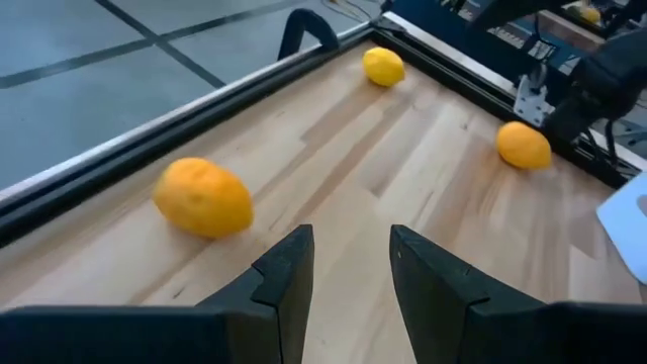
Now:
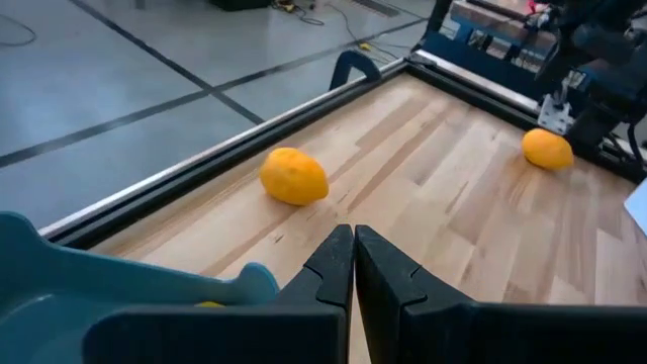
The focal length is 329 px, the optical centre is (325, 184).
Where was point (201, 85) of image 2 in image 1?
[144, 32]
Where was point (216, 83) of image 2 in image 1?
[162, 31]
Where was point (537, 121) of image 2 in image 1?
[513, 109]
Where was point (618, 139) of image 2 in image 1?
[594, 133]
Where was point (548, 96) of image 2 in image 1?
[524, 77]
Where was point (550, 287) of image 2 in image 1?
hidden
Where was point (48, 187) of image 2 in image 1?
out of view
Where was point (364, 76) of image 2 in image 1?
[319, 44]
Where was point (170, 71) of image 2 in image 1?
[105, 13]
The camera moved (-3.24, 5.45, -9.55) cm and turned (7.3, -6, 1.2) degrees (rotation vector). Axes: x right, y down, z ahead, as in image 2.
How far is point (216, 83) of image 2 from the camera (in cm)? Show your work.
In image 1: (162, 31)
Lens distortion: small
Without the rotation = (162, 31) rotated by (-7.3, 6, -1.2) degrees = (207, 87)
Parallax in x = 207 - 216 = -9 px, too small to triangulate
Estimated depth ≈ 222.5 cm
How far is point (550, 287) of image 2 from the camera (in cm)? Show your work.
In image 1: hidden, so can't triangulate
Estimated depth ≈ 35.6 cm
